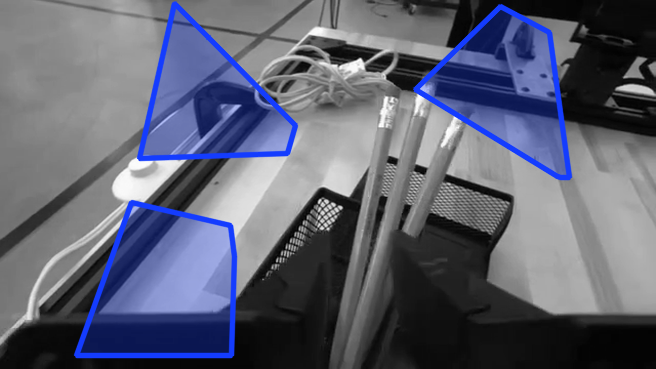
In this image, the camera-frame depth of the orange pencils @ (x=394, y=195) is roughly 13.9 cm.
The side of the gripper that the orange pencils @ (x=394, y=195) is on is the right.
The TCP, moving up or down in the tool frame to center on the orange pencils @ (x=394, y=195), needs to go 0.5 cm up.
